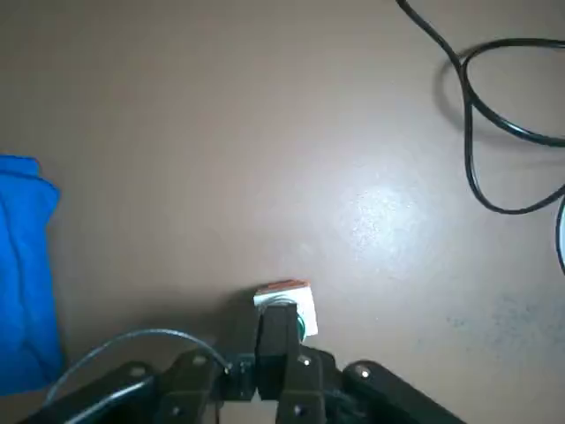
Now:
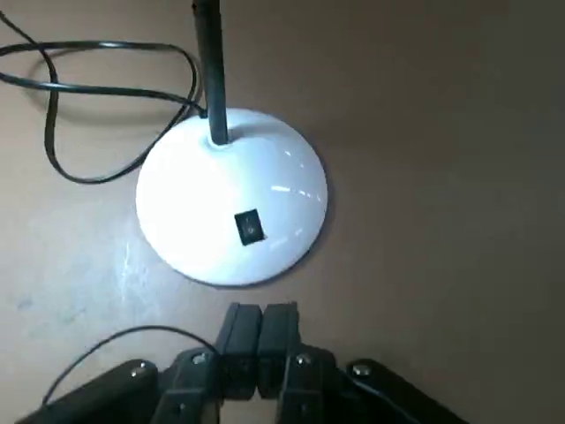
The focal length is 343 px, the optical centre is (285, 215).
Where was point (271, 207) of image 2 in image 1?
out of view
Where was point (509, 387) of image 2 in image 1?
out of view
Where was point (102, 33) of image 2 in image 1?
[512, 28]
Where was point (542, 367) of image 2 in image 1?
out of view
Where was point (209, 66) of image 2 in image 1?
out of view
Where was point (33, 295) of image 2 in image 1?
[462, 314]
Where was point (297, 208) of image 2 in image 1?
out of view
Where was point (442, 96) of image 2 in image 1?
out of view
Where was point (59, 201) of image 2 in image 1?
[479, 230]
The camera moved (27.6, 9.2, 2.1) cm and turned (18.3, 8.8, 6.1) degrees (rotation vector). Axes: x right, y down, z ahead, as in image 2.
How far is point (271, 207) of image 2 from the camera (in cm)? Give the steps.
In image 1: out of view, so can't triangulate
Depth ≈ 24.8 cm
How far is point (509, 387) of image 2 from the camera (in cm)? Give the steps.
In image 1: out of view, so can't triangulate
Depth ≈ 23.6 cm
